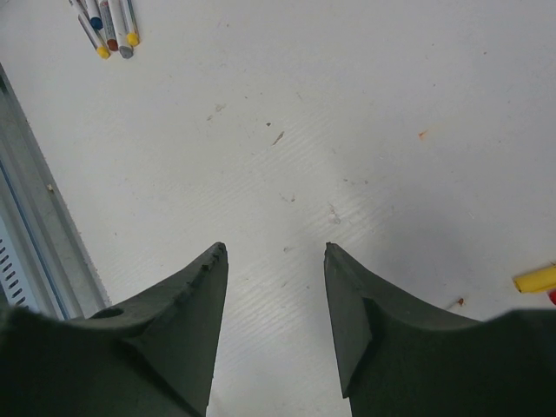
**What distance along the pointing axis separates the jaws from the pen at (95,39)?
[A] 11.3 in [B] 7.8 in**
A

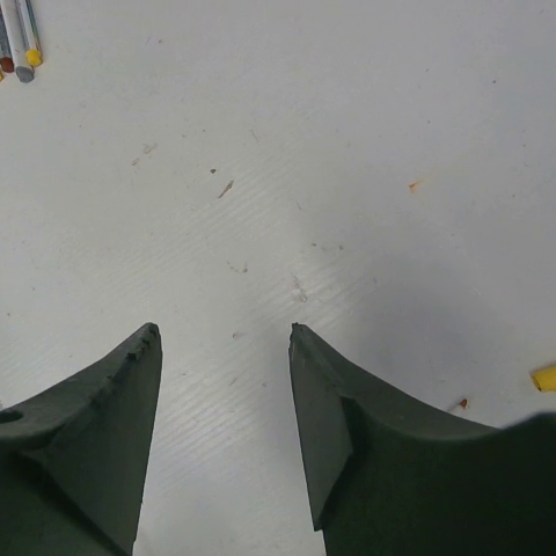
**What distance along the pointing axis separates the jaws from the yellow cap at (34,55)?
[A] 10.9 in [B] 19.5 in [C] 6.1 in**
A

